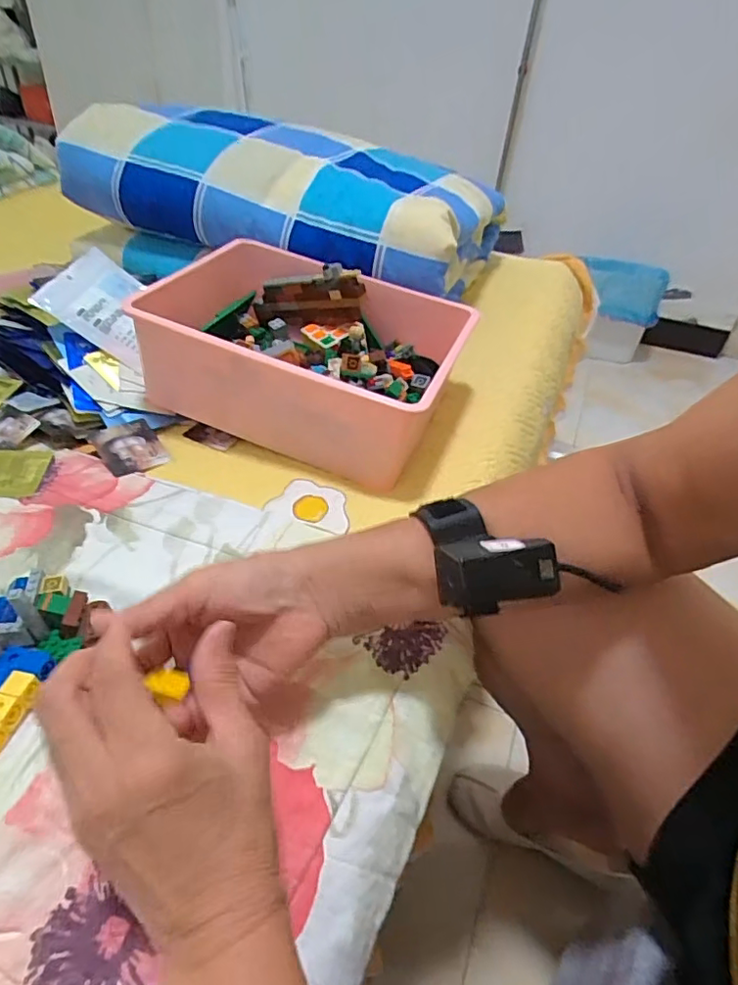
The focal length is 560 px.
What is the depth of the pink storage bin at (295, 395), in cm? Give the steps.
Edge pixels: (128, 302), (430, 420)
Actual span ≈ 35.5 cm
Apparent span = √((430 - 128)² + (420 - 302)²) = 324 px
Distance = focal length · actual span / apparent span = 560 · 35.5 / 324 = 61.4 cm
